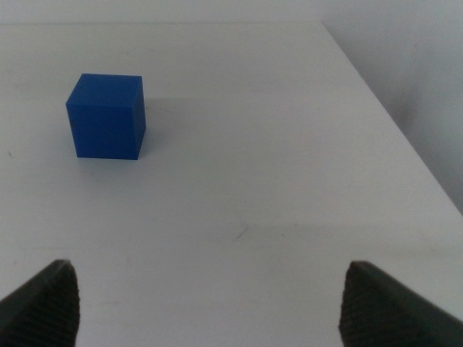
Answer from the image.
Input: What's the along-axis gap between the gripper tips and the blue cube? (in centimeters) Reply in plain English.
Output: Still 23.2 centimeters.
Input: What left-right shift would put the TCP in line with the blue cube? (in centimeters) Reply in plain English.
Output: 7.1 centimeters left, more or less.
